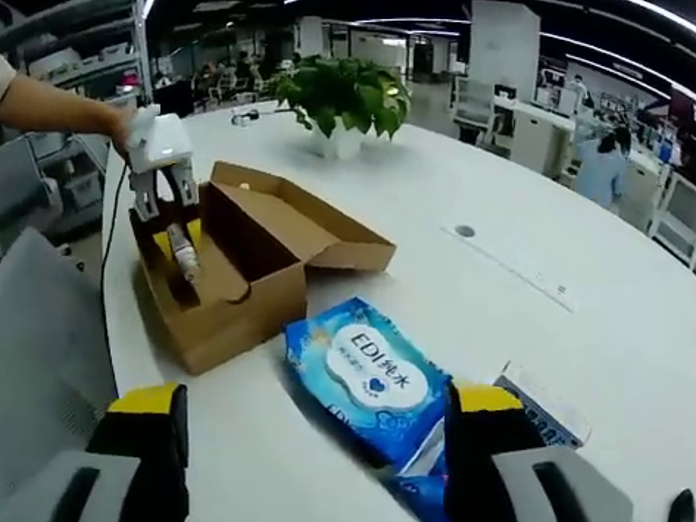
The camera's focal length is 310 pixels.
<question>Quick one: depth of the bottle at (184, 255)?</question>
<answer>13.8 inches</answer>
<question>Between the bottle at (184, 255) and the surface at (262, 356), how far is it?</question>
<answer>6.3 inches</answer>
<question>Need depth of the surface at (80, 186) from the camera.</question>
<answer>68.3 inches</answer>
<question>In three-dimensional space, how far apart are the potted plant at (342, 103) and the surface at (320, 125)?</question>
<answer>3.6 inches</answer>
